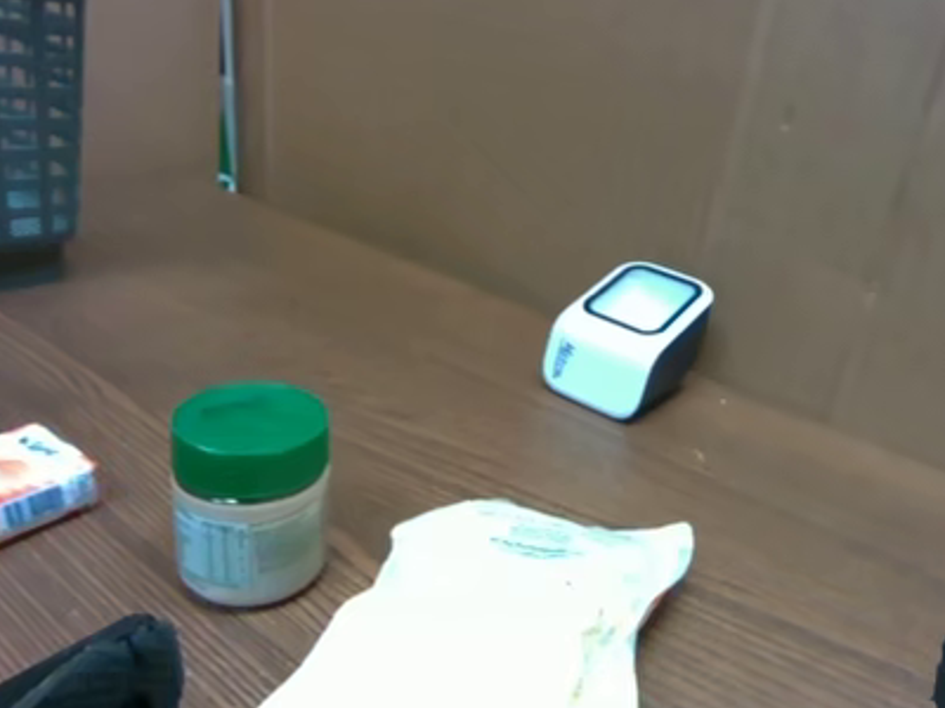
Which of the green lid @ (249, 425) or the white pouch @ (454, 699) survives longer if the picture is cropped upward from its bottom?
=> the green lid
Which word, right or left, makes 'the white pouch @ (454, 699) is not to the ___ of the gripper' true from the camera's view?
=> right
If I drag the green lid @ (249, 425) straight toward the white pouch @ (454, 699), which way does it move in the image, left or right?
=> right
